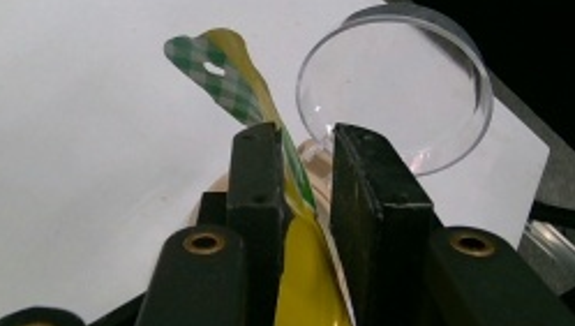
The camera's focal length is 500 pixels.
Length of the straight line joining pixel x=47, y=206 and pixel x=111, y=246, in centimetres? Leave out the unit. 4.2
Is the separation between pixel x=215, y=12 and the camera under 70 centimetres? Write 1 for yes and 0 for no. 1
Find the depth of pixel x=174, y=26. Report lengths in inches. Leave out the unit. 14.1
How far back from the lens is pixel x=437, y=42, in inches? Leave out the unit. 7.6
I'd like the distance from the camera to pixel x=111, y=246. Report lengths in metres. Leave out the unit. 0.279
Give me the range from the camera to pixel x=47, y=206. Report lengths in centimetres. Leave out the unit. 27.2
